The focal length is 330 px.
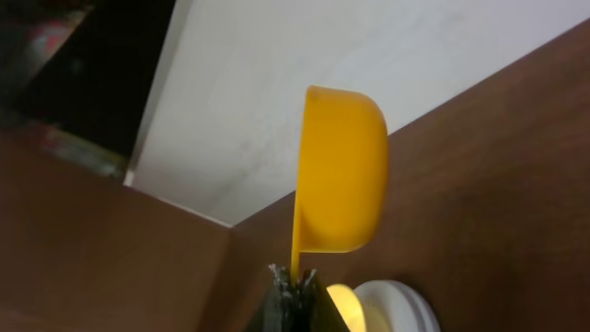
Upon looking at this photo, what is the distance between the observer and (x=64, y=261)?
0.910 meters

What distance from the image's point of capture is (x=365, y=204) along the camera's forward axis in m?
0.101

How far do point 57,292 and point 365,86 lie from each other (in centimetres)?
94.5

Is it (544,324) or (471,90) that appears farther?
(471,90)

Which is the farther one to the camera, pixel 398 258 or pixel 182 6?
pixel 182 6

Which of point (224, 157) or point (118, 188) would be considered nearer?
point (224, 157)

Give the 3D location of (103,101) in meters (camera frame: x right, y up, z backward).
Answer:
(-0.589, 0.200, -1.017)

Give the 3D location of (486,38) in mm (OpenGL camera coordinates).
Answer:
(226, 150, -379)

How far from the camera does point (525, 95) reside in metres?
0.358

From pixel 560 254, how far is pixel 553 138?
0.114 meters

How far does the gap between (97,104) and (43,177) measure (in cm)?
26.3

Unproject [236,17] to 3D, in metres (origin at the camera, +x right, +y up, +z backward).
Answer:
(-0.079, 0.201, -0.445)

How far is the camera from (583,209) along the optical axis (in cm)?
26.2

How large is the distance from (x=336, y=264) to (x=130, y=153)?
843mm

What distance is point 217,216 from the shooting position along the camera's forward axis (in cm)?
111.3

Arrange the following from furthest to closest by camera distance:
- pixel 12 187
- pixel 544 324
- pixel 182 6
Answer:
pixel 12 187 → pixel 182 6 → pixel 544 324

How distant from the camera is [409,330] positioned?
30.7cm

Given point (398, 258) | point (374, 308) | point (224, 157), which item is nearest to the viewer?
point (374, 308)

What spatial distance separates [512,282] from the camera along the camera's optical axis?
0.284 m

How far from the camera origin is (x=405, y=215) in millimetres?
439

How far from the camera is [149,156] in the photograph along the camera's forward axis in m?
0.862

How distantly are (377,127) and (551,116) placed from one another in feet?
1.034

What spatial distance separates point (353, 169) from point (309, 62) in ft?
1.330
